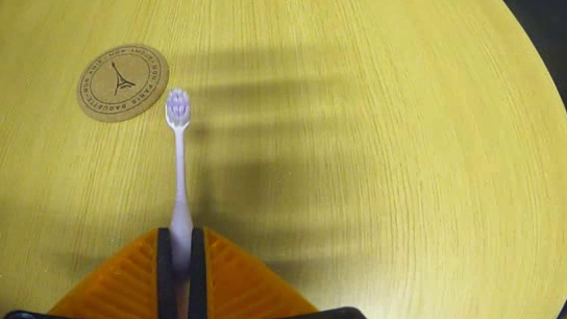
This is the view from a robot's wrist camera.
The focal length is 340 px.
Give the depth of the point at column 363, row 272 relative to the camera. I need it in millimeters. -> 220
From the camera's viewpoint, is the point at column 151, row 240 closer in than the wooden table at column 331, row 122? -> yes
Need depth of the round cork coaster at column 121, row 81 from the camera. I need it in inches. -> 10.7
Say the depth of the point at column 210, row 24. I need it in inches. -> 11.8
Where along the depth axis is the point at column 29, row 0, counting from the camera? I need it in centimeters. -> 31.9
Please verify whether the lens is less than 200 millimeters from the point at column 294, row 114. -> no
